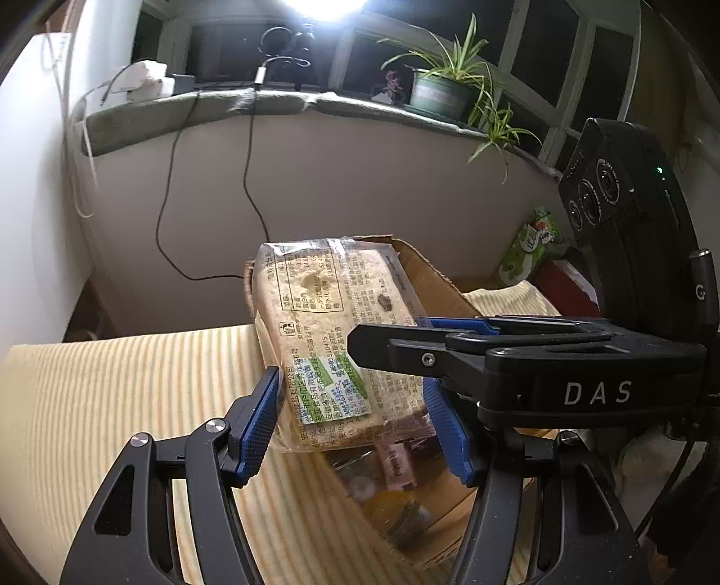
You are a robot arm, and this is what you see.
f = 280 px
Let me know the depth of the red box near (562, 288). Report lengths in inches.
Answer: 27 inches.
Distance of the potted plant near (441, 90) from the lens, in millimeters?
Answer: 449 millimeters.
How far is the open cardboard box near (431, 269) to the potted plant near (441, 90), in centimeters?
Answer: 47 centimeters.
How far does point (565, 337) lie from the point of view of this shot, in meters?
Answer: 0.07 meters.
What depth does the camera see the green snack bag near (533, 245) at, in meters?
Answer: 0.72 meters.
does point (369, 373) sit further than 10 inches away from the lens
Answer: No.
